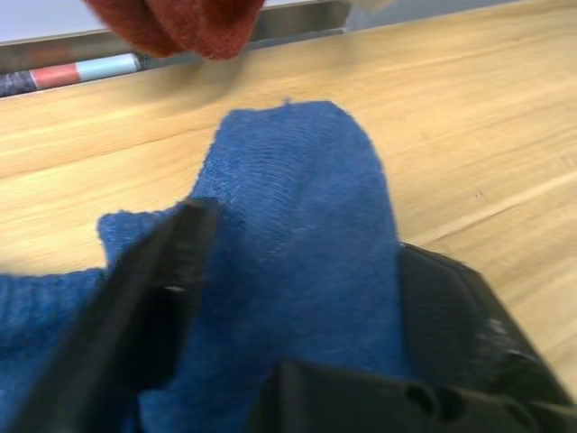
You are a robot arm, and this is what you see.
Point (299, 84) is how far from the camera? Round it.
About 18 cm.
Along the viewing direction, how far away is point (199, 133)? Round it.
Roughly 16 cm.
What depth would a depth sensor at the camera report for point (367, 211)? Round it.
Depth: 10 cm.
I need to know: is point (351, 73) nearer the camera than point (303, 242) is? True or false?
False
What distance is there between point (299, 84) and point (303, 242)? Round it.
I'd say 12 cm.
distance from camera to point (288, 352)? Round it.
I'd estimate 9 cm.
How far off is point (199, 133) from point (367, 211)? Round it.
My estimate is 9 cm.
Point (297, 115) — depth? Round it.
Roughly 11 cm.
